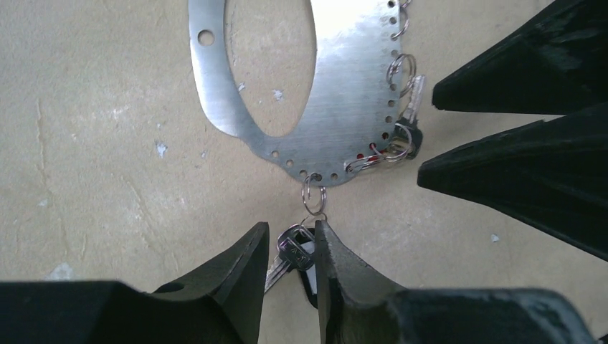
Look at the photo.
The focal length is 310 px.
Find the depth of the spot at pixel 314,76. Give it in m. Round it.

0.18 meters from the camera.

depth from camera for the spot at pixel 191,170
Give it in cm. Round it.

Looks like 17 centimeters.

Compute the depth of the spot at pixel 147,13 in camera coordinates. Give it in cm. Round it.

Somewhere near 16 centimeters.

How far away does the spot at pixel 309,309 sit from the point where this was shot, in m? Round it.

Around 0.18 meters.

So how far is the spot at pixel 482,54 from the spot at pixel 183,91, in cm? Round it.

Close to 15 centimeters.

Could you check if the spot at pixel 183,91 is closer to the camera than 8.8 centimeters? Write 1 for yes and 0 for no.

0

